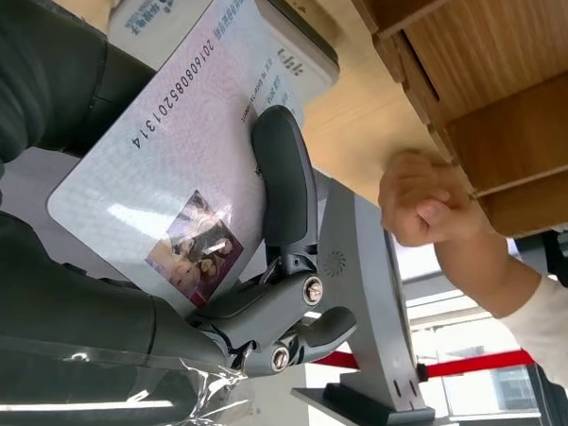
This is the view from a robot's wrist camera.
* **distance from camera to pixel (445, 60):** 219 millimetres.
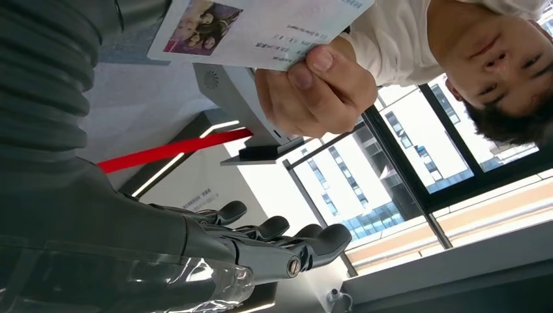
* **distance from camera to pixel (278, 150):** 1315 millimetres.
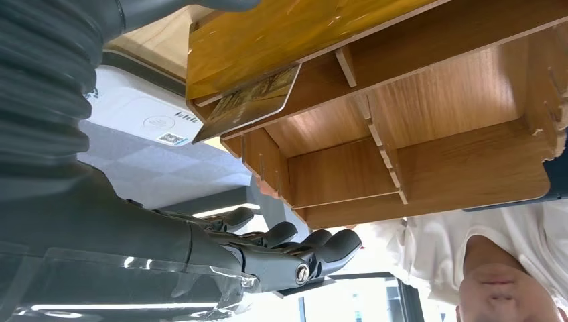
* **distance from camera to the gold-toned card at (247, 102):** 151 millimetres.
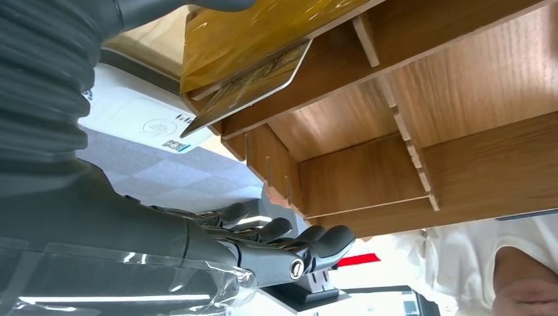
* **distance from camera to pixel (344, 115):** 215 millimetres.
